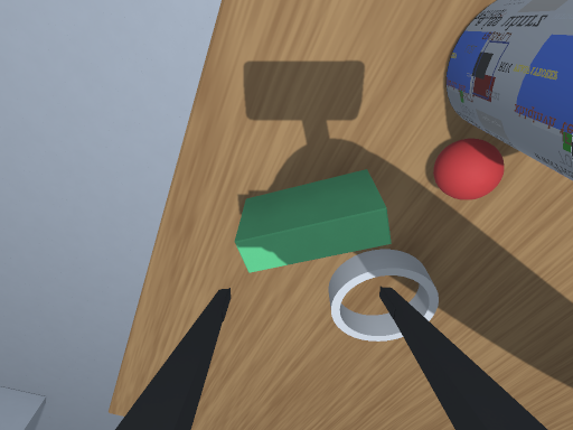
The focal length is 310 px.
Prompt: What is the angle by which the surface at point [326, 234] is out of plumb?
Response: 90 deg

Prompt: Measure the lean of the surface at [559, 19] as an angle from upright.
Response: 0 deg

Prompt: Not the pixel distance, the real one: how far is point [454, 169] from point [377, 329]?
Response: 172 millimeters

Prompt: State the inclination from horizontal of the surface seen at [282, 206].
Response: 90 deg

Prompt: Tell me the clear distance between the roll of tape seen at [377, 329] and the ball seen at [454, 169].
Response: 67 millimeters

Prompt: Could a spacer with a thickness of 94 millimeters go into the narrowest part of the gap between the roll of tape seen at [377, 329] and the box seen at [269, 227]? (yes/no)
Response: no

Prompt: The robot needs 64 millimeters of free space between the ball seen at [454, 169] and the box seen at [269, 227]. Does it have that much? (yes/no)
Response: no

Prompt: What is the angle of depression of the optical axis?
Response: 58 deg

